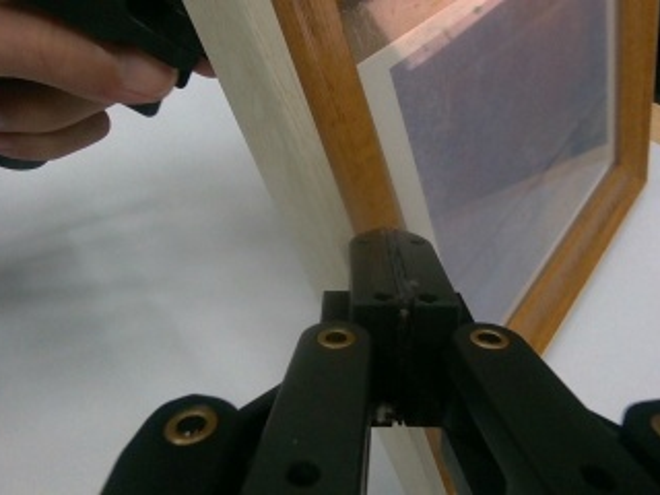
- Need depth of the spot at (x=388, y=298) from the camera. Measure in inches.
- 3.2in.
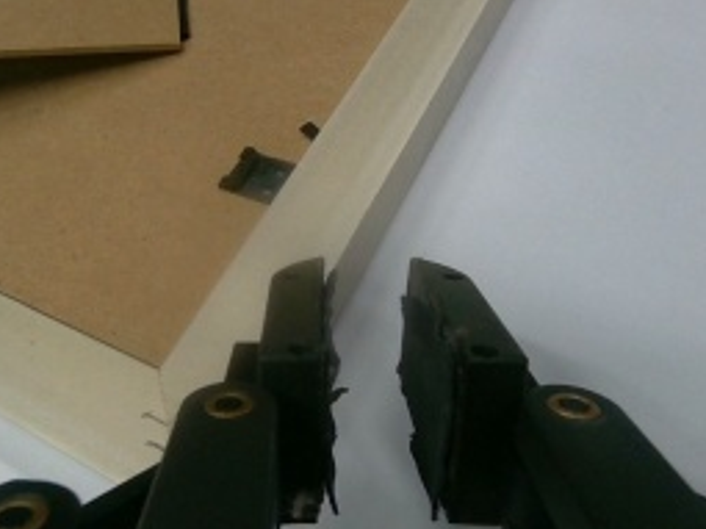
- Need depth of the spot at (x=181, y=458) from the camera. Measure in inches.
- 2.4in.
